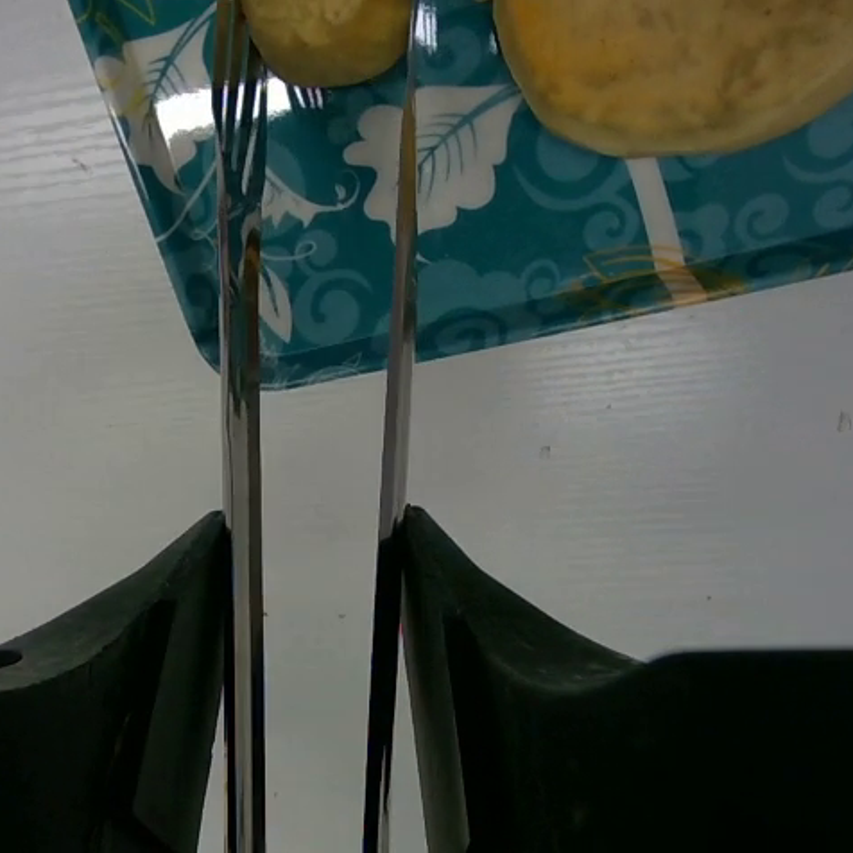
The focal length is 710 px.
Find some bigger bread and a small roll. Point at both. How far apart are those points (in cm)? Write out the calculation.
Bigger bread: at (681, 65), depth ≈ 15.5 cm
Small roll: at (327, 33), depth ≈ 15.6 cm
Gap in the image plane ≈ 7.9 cm
Depth gap = 15.6 - 15.5 = 0.1 cm
Total distance = √(gap in the image plane² + depth gap²) = √(7.9² + 0.1²) = 7.9 cm
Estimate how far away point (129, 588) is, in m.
0.098
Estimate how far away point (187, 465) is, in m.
0.262
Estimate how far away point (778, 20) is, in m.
0.143
